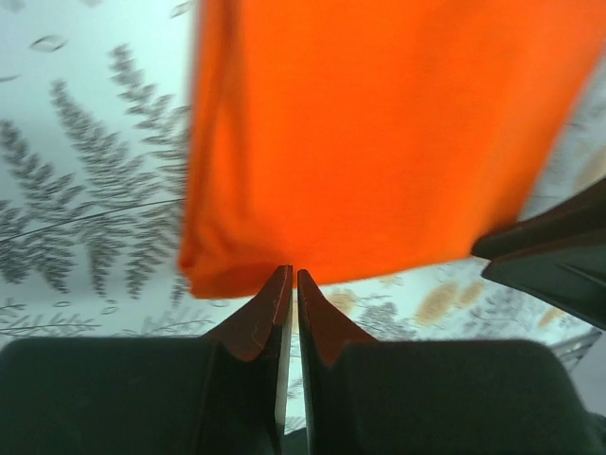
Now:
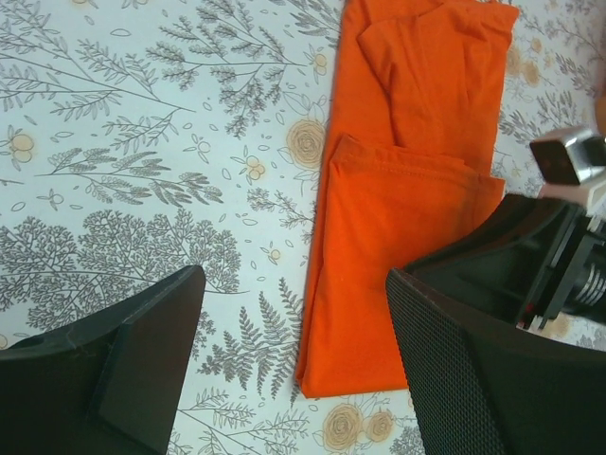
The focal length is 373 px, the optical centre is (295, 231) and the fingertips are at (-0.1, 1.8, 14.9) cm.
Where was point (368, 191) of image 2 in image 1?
out of view
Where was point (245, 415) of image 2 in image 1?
[77, 330]
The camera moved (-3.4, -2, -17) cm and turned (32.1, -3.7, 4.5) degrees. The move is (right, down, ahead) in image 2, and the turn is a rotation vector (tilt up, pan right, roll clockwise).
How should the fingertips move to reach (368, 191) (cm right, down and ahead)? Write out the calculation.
Same point in image 1: out of view, so can't triangulate
Depth ≈ 31.4 cm
Right of the camera = (x - centre x) · depth / focal length = (368 - 295) · 31.4 / 373 = 6.1 cm
Down from the camera = (y - centre y) · depth / focal length = (191 - 231) · 31.4 / 373 = -3.4 cm
Offset = (right, down, depth) - fingertips = (6.1, -3.4, 31.4) - (-0.1, 1.8, 14.9) = (6.2, -5.2, 16.5) cm
Would the fingertips close on that exact spot? no
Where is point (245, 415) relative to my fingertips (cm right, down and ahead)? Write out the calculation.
Same point in image 1: (77, 330)
Lens distortion: small
With the camera's turn undone = (77, 330) rotated by (-32.1, 3.7, -4.5) degrees = (47, 644)
Disparity in y = 644 - 415 = 229 px
Pixels from centre = 644 - 231 = 413 px
Depth = (focal length · move down - pixels from centre · move ahead) / disparity = (373 · (-2) - 413 · (-17)) / 229 = (-746 - (-7021)) / 229 = 6275 / 229 = 27.4 cm
Right of the camera ≈ -3.7 cm
Down from the camera ≈ 13.7 cm
Offset = (right, down, depth) - fingertips = (-3.7, 13.7, 27.4) - (-0.1, 1.8, 14.9) = (-3.6, 11.9, 12.5) cm
Would the fingertips close on that exact spot? no
